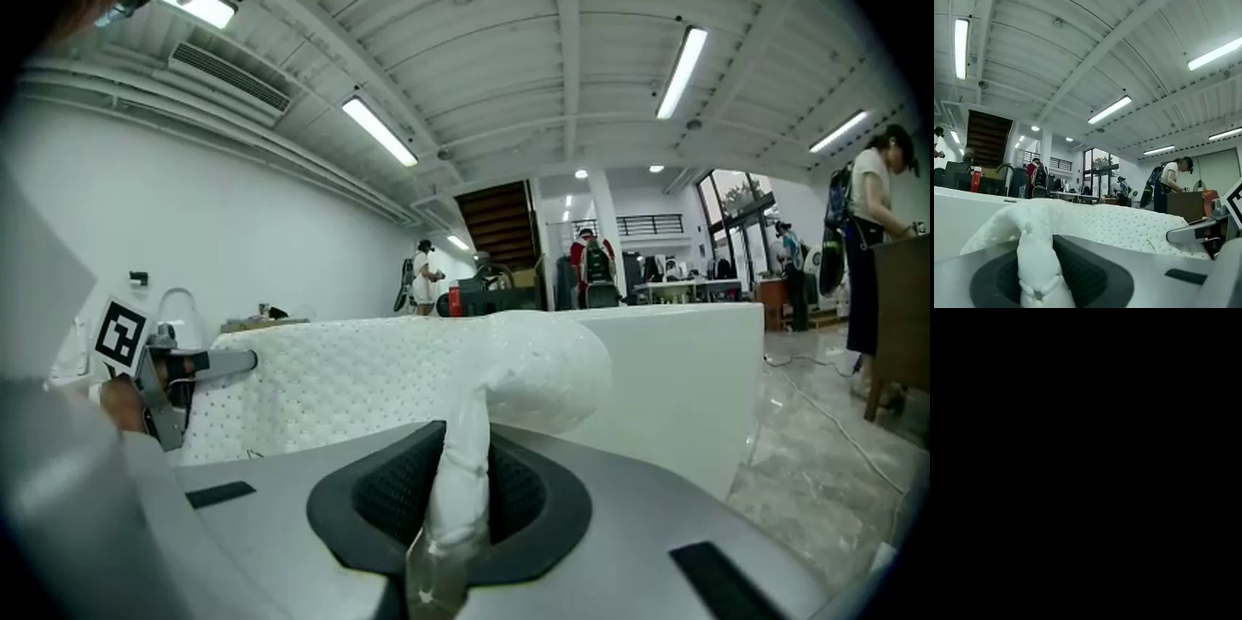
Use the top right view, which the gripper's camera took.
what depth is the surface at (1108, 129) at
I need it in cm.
408.8 cm from the camera.
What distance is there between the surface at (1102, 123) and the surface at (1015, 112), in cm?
246.6 cm or so.
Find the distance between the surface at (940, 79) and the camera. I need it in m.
It's 1.490 m away.
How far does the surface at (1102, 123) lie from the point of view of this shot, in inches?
I'd estimate 157.1 in.
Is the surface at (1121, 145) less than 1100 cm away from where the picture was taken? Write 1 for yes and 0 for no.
1
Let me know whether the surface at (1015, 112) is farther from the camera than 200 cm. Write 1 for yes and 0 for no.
1
